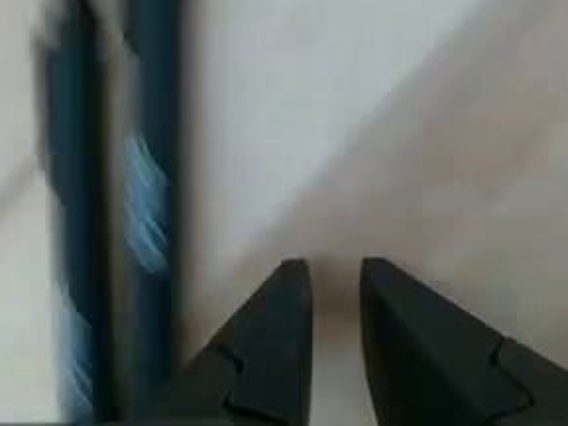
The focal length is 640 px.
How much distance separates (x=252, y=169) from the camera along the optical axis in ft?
0.308

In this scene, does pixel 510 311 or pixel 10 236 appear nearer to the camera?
pixel 510 311

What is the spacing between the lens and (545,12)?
0.079 m

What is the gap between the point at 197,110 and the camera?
9.6 centimetres

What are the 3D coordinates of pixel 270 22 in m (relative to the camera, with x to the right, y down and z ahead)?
(-0.002, -0.028, 0.092)

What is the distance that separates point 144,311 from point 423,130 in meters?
0.049

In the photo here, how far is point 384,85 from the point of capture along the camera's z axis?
87 mm

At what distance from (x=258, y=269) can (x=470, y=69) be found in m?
0.041

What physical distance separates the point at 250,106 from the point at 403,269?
0.032 meters

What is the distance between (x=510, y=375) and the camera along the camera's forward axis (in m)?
0.067

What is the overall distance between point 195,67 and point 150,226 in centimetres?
2.5

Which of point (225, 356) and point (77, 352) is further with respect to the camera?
point (77, 352)

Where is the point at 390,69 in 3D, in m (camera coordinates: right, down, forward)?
(0.014, -0.020, 0.086)

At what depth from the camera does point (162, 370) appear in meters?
0.098

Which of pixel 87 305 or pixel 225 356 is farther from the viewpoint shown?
pixel 87 305

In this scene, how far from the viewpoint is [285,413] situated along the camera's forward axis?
6.1 centimetres

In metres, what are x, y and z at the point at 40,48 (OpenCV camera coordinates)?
(-0.041, -0.028, 0.105)

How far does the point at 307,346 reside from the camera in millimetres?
81

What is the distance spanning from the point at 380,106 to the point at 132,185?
4.1 cm

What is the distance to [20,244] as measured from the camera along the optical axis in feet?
0.351

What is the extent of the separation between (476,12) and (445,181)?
22 millimetres
